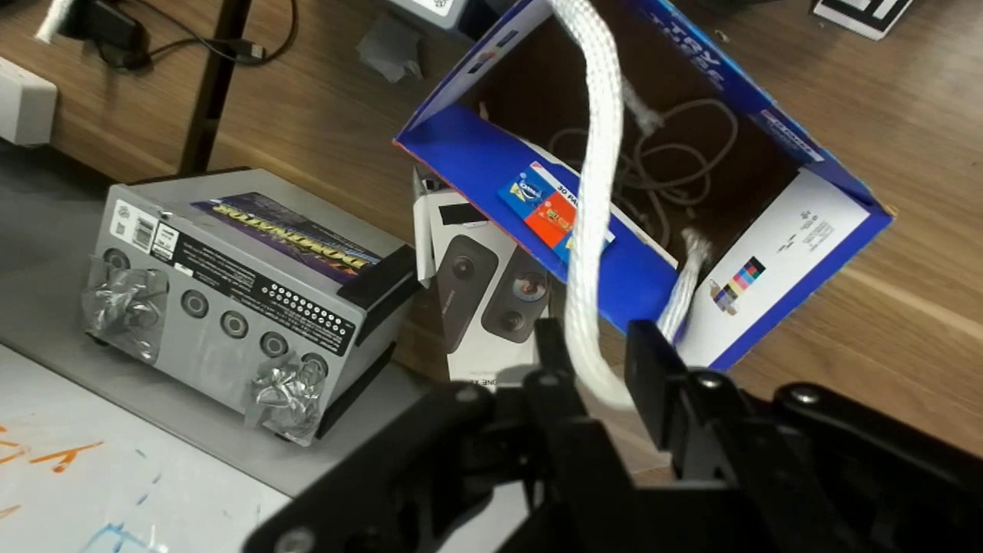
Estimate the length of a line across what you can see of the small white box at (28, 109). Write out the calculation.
Real size ≈ 8.4 cm
Edge pixels: (28, 71), (28, 145)
Size in the image = 145 − 71 = 74 px
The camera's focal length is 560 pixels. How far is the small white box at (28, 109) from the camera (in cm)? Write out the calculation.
Depth = focal length × real size / size in the image = 560 × 8.4 / 74 = 63.6 cm
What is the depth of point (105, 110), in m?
0.664
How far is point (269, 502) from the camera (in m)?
0.450
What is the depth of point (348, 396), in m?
0.533
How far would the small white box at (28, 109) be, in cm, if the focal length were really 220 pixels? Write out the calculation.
Depth = focal length × real size / size in the image = 220 × 8.4 / 74 = 25.0 cm
